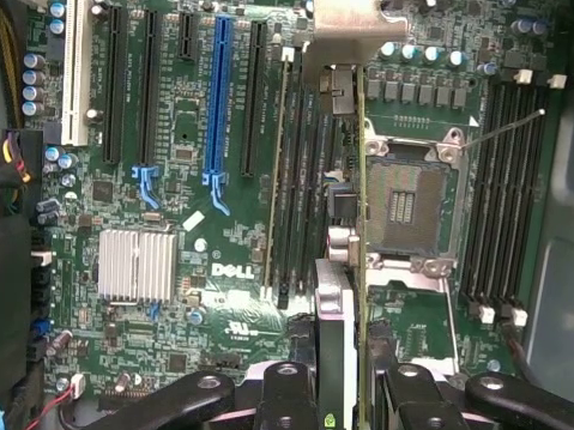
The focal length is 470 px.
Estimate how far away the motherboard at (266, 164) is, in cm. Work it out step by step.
Actual size ≈ 30.5 cm
Opposite edges: (45, 163), (549, 166)
Size in the image = √((549 - 45)² + (166 - 163)²) = 504 px
Depth = focal length · actual size / size in the image = 470 · 30.5 / 504 = 28.4 cm
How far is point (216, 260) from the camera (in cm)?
29.3
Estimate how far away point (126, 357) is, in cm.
29.8
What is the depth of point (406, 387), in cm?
10.3
